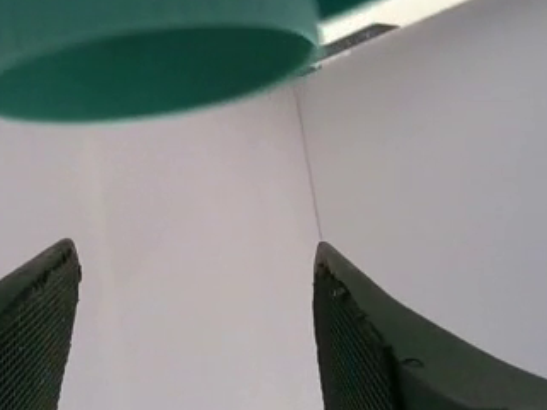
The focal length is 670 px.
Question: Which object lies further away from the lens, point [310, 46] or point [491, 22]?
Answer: point [491, 22]

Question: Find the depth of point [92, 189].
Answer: approx. 53.0 centimetres

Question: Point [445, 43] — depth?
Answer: approx. 56.4 centimetres

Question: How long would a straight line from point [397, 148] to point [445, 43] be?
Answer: approx. 10.0 centimetres

